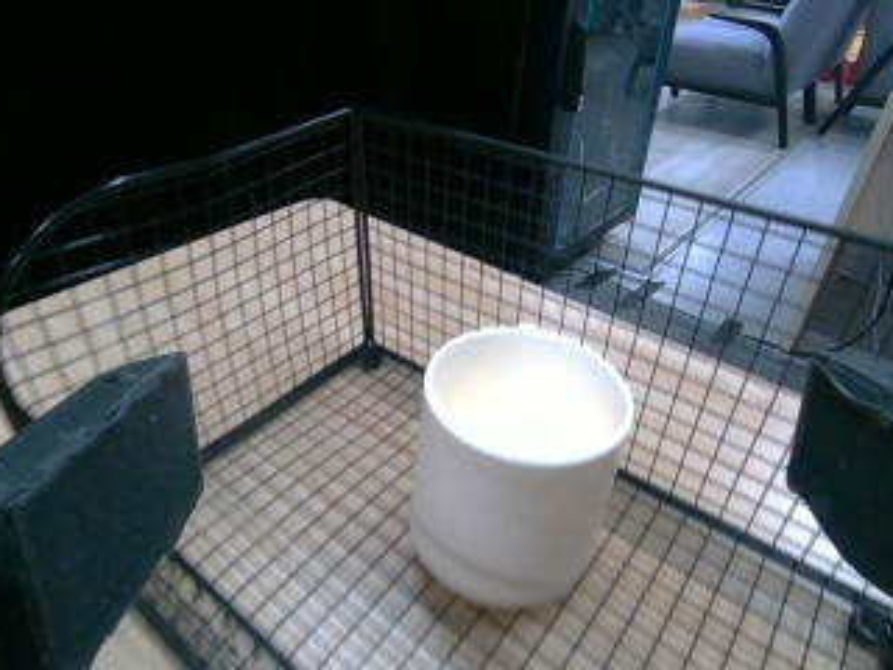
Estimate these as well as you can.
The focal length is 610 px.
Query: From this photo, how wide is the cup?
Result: 7.4 centimetres
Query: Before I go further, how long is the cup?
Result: 11.6 centimetres
